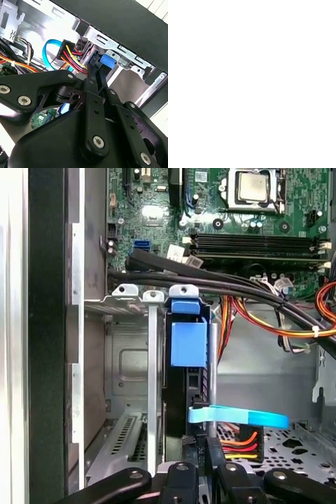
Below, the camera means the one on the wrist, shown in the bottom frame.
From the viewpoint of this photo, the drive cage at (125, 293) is 16.2 cm away.
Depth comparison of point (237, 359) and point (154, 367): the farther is point (237, 359).
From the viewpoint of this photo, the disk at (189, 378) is 16.9 cm away.
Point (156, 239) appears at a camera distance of 30.3 cm.
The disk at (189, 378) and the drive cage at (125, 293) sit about 6.3 cm from each other.
